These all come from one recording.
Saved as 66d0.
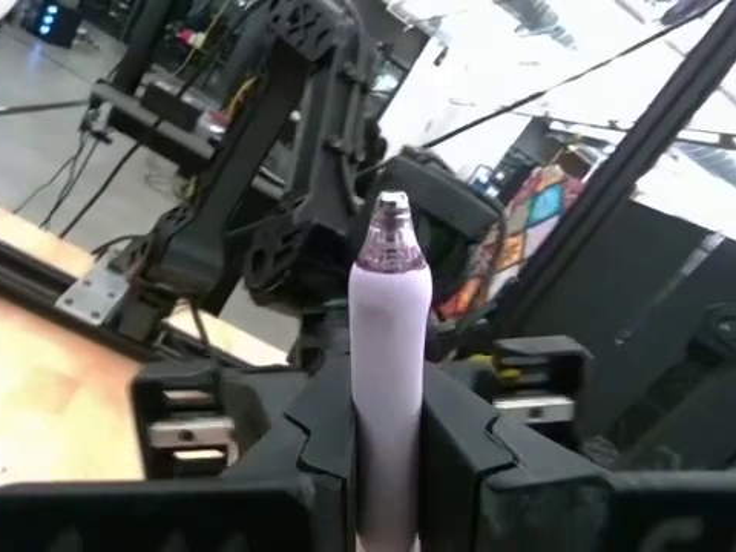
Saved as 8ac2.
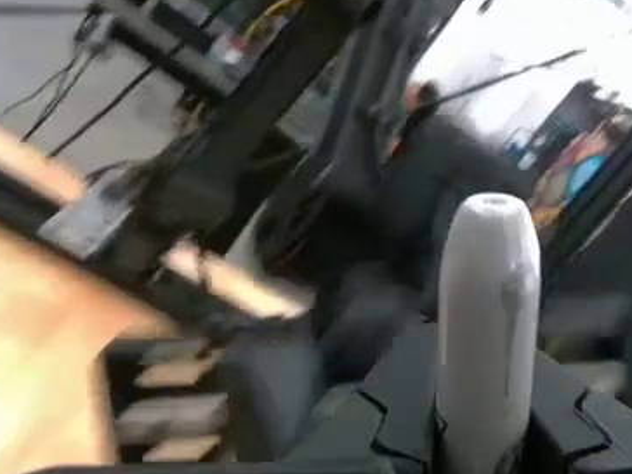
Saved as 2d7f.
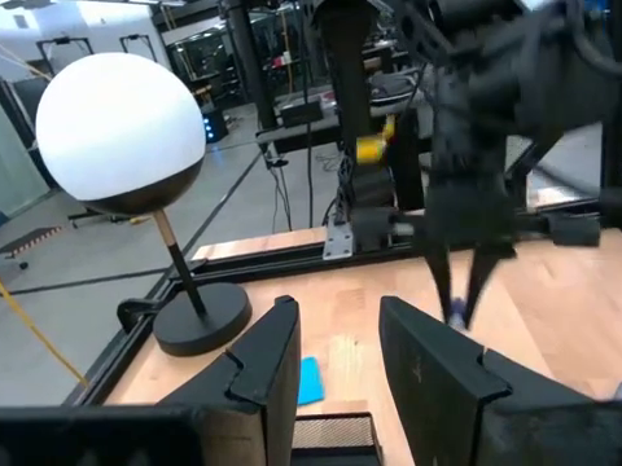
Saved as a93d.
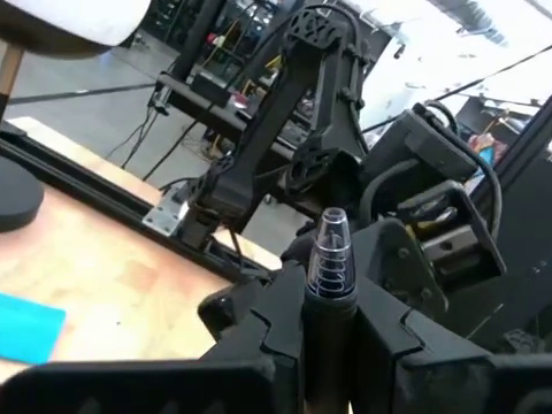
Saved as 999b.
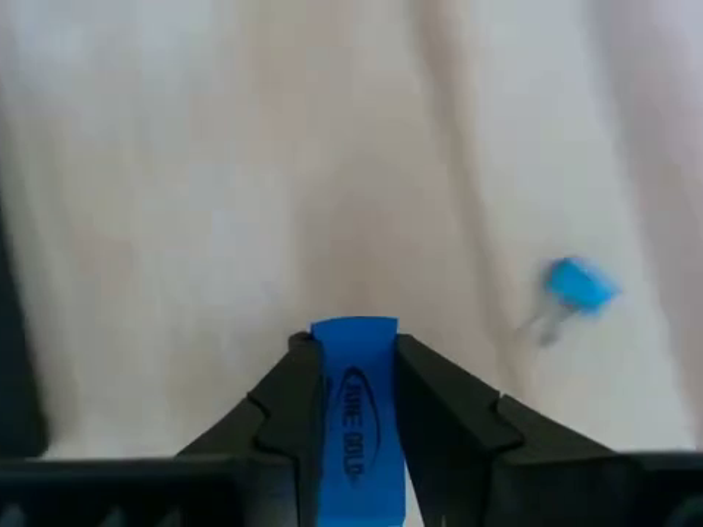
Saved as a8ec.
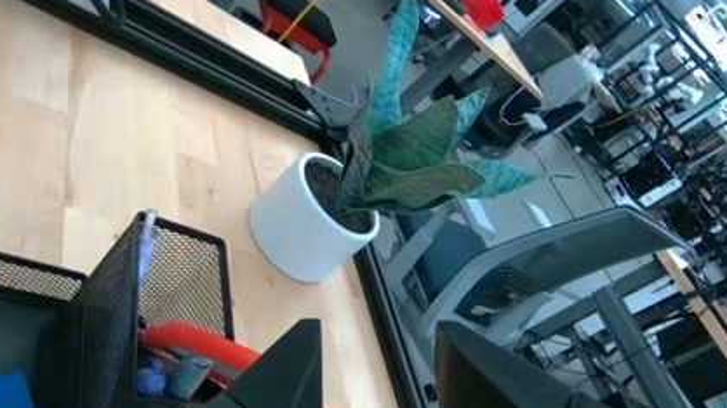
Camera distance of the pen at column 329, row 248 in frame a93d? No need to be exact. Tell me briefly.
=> It's 3 inches away.
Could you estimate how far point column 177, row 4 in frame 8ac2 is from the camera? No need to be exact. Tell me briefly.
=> It's roughly 42 inches from the lens.
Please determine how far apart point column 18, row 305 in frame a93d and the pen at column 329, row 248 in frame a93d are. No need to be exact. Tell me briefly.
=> I get 16 inches.
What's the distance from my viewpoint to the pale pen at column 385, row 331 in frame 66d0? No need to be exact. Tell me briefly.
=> 3 inches.
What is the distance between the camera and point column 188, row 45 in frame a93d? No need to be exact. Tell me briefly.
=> Roughly 41 inches from the viewpoint.
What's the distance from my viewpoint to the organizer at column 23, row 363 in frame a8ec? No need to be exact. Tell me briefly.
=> It's 11 inches away.
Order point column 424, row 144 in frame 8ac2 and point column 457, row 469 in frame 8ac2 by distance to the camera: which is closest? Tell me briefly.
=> Point column 457, row 469 in frame 8ac2 sits closer.
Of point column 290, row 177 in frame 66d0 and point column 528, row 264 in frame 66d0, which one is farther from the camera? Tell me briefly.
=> The farther one is point column 528, row 264 in frame 66d0.
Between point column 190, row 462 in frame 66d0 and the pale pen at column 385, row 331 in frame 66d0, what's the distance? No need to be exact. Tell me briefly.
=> 6 inches or so.
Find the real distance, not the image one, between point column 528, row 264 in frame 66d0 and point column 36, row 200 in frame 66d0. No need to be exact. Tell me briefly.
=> About 103 inches apart.
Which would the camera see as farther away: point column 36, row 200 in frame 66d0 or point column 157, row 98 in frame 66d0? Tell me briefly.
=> Point column 36, row 200 in frame 66d0 is farther.
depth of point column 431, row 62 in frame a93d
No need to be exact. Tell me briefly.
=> Roughly 181 inches.
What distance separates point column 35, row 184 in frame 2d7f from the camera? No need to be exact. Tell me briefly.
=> About 211 inches from the camera.
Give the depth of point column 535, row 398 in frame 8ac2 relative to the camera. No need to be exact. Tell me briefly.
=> It's roughly 3 inches from the lens.
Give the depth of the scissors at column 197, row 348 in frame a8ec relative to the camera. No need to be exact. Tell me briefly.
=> It's 8 inches away.
